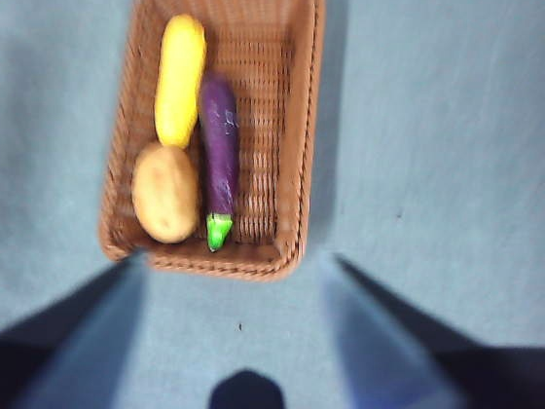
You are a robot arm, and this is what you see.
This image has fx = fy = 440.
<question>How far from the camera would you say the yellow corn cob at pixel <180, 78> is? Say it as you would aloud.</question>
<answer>four hundred forty-one millimetres</answer>
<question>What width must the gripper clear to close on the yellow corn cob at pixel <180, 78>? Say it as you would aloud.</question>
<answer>forty-four millimetres</answer>
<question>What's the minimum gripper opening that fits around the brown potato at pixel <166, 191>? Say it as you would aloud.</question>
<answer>sixty-three millimetres</answer>
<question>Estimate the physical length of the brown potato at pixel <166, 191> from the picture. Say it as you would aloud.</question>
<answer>ninety-two millimetres</answer>
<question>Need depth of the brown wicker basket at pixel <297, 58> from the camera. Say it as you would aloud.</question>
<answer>four hundred forty-three millimetres</answer>
